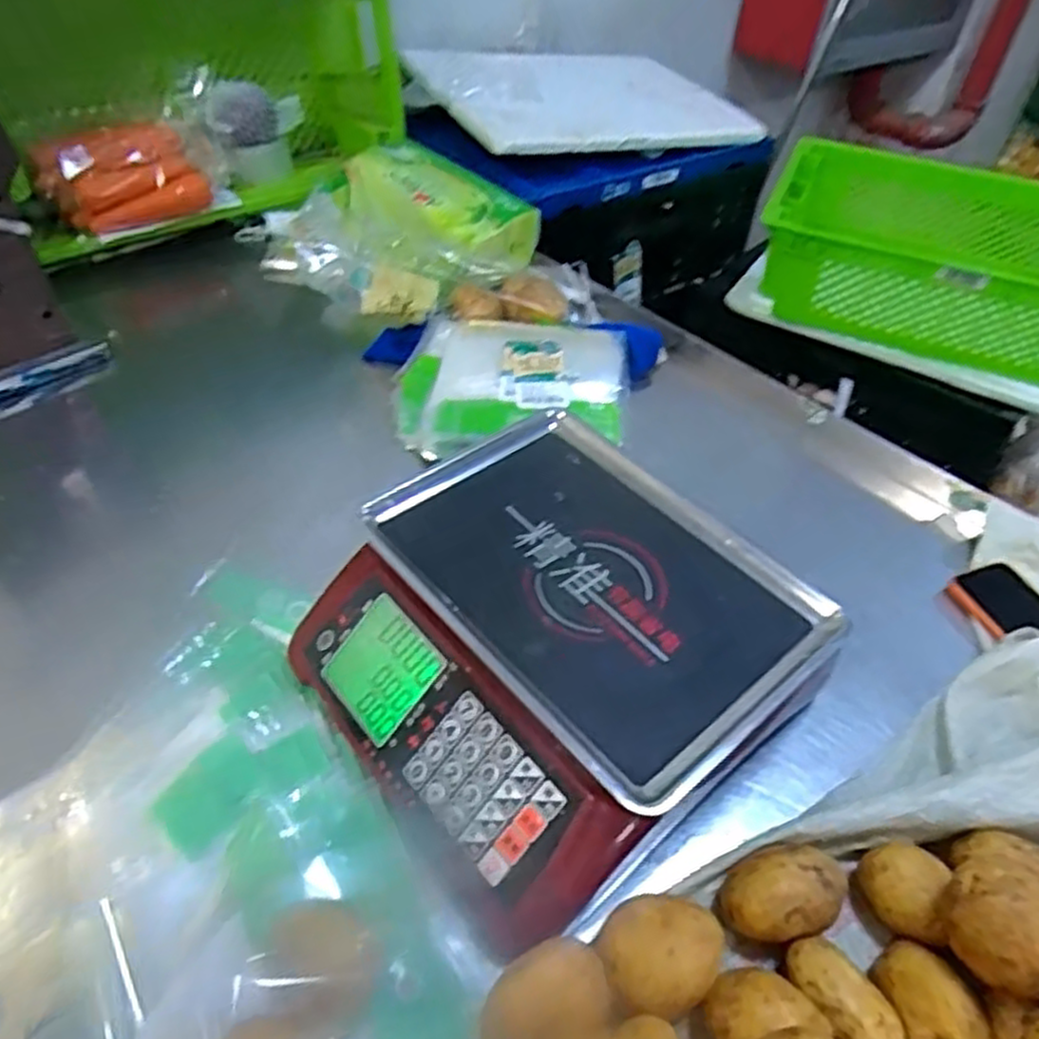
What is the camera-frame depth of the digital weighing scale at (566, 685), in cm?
62.9
